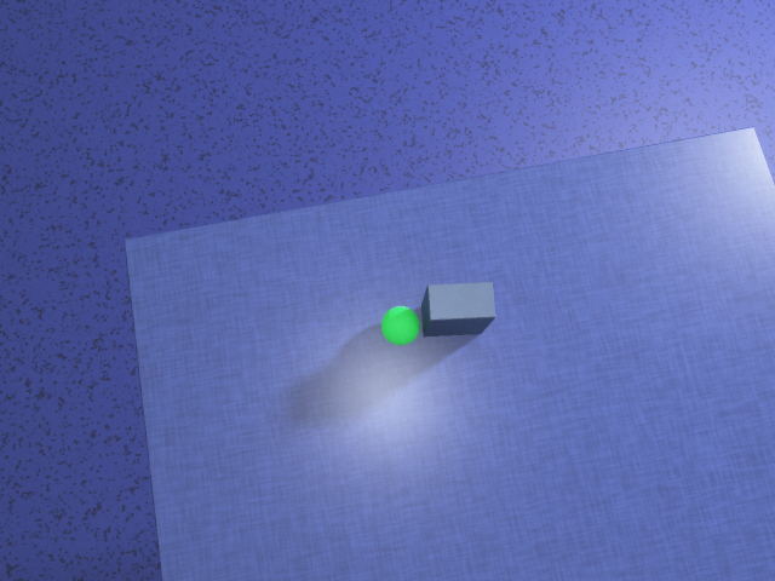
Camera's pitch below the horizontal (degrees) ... 76 deg
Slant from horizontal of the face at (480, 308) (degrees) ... 0 deg
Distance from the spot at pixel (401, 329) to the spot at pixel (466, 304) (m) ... 0.08m
